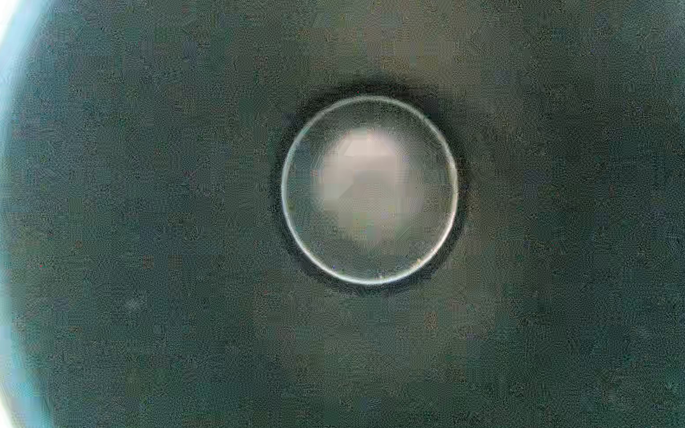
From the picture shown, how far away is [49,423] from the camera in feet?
0.132

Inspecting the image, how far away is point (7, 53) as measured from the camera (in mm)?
38

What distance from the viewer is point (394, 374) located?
8.2 cm

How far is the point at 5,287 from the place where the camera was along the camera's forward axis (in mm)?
40

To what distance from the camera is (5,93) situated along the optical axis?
3.8cm

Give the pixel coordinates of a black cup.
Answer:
(142, 204)

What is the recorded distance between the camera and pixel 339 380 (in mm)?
79
